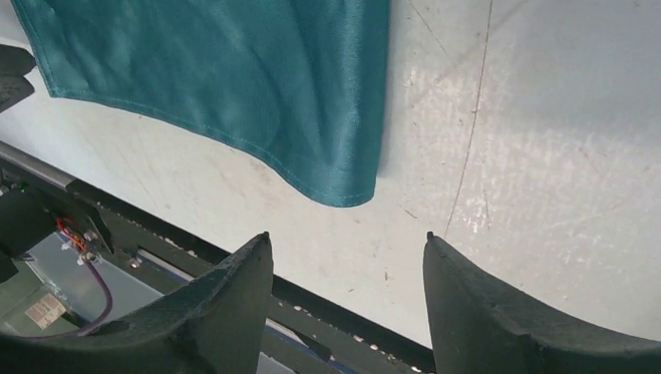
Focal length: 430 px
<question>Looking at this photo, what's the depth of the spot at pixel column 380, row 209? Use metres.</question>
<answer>0.220 m</answer>
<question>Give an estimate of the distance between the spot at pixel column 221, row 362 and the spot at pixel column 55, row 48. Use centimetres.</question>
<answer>27.2 cm</answer>
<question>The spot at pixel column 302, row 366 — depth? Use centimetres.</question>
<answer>40.3 cm</answer>
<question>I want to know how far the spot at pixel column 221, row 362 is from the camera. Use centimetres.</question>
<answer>9.0 cm</answer>
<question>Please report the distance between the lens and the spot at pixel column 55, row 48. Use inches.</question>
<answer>11.0 in</answer>
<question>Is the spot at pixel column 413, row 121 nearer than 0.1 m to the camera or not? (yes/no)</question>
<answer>no</answer>
